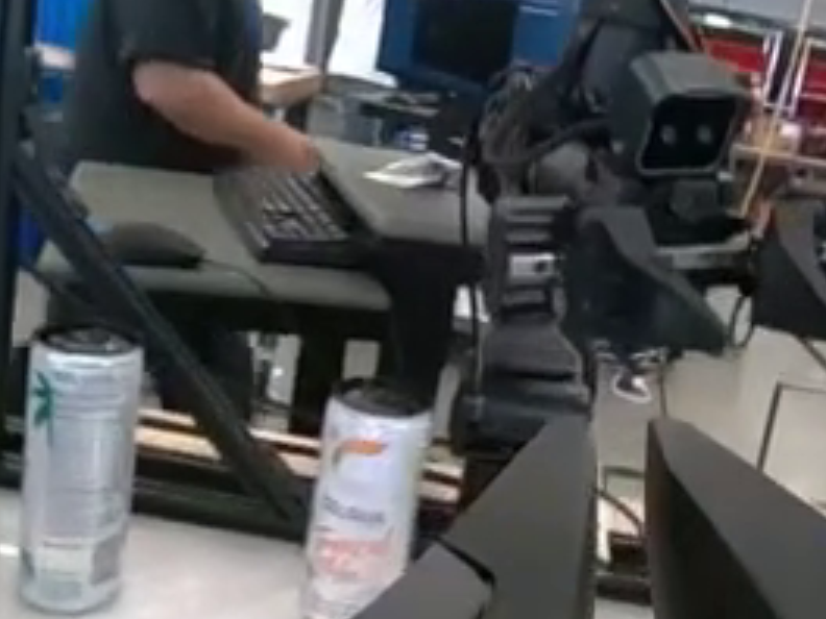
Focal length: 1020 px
Determine the length of the can seen at <86, 373>. I need it in m. Just the number. -> 0.158
Could you tell me whether the can seen at <86, 373> would fit into a gap 0.09 m wide? Reply YES or NO. -> YES.
How far from the camera would you say the can seen at <86, 373> is (m)? Just the number. -> 0.531
